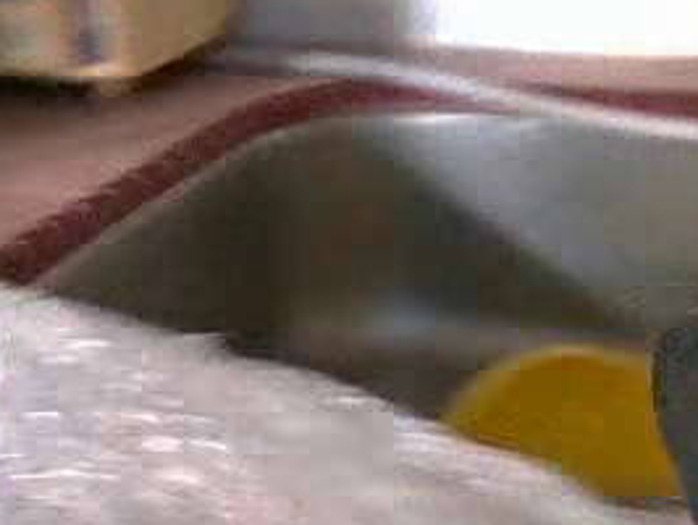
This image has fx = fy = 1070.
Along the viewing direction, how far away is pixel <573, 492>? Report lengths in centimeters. It's roughly 20.0cm from the lens.
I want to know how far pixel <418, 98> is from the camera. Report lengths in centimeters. The camera is 57.9cm from pixel <418, 98>.
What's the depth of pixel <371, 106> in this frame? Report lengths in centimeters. Depth: 58.5cm.
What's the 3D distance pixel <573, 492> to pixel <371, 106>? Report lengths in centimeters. They're about 40.8cm apart.
